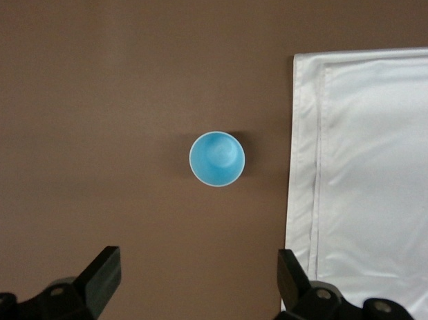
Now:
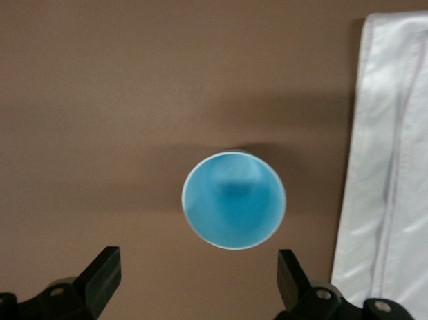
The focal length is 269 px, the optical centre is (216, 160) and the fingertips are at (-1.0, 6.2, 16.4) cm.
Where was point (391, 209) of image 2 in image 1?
[319, 170]
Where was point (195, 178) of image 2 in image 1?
[196, 149]
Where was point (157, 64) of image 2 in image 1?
[173, 85]
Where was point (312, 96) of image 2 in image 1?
[267, 101]
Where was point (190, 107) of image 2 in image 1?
[194, 110]
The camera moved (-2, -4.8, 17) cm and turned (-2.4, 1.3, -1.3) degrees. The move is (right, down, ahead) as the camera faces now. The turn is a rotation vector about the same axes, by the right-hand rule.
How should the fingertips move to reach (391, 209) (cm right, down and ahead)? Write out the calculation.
Match in image 1: (319, 170)
Lens distortion: small
Without the rotation = (319, 170) rotated by (2.4, -1.3, 1.3) degrees = (312, 161)
Parallax in x = 312 - 391 = -79 px
Pixels from centre = 312 - 216 = 96 px
Depth = (focal length * move right - pixels from centre * move ahead) / parallax = (269 * (-2) - 96 * 17) / (-79) = (-538 - 1632) / (-79) = -2170 / (-79) = 27.5 cm
Right of the camera ~ 18.1 cm
Down from the camera ~ 5.1 cm
From the fingertips = (right, down, depth) - fingertips = (18.1, 5.1, 27.5) - (-1.0, 6.2, 16.4) = (19.1, -1.1, 11.1) cm
Is that point where the fingertips would close? no
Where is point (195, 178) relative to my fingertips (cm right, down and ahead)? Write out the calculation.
Match in image 1: (196, 149)
Lens distortion: small
Without the rotation = (196, 149) rotated by (2.4, -1.3, 1.3) degrees = (190, 137)
Parallax in y = 137 - 178 = -41 px
Pixels from centre = 137 - 160 = -23 px
Depth = (focal length * move down - pixels from centre * move ahead) / parallax = (269 * (-4.8) - (-23) * 17) / (-41) = (-1291.2 - (-391)) / (-41) = -900.2 / (-41) = 22.0 cm
Right of the camera = (x - centre x) * depth / focal length = (195 - 216) * 22.0 / 269 = -1.7 cm
Down from the camera = (y - centre y) * depth / focal length = (178 - 160) * 22.0 / 269 = 1.5 cm
From the fingertips = (right, down, depth) - fingertips = (-1.7, 1.5, 22.0) - (-1.0, 6.2, 16.4) = (-0.7, -4.7, 5.6) cm
Is that point where the fingertips would close? no
